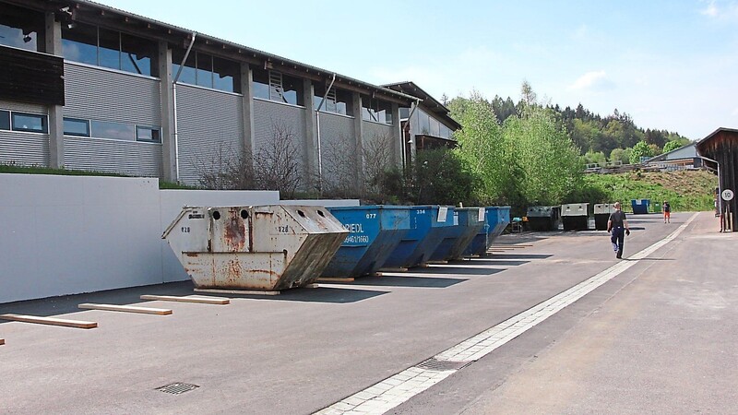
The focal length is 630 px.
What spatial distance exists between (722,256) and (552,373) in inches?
624

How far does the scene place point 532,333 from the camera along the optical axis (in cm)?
826

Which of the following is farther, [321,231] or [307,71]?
[307,71]

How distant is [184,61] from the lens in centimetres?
2502

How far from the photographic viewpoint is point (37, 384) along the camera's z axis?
627 centimetres

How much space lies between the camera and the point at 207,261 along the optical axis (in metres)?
13.7

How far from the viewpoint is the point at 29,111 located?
67.5ft

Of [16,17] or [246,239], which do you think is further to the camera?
[16,17]

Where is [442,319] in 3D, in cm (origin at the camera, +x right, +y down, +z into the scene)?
(111, 170, 952)

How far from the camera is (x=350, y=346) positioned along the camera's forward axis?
7.64m

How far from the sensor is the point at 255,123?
30266 mm

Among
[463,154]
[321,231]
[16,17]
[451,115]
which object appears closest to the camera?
[321,231]

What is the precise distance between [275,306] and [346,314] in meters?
1.72

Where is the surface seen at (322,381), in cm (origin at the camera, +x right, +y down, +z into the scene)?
(-45, 167, 603)

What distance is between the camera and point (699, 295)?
37.0ft

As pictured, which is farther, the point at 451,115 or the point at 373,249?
the point at 451,115

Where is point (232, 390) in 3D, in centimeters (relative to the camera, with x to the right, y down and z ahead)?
(-126, 169, 578)

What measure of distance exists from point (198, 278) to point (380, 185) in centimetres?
2216

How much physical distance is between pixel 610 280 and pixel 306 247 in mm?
6863

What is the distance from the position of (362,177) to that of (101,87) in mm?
15239

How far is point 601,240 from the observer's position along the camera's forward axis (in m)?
29.8

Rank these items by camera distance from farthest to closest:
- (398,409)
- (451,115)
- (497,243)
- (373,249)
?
1. (451,115)
2. (497,243)
3. (373,249)
4. (398,409)

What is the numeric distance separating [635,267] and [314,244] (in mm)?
9174
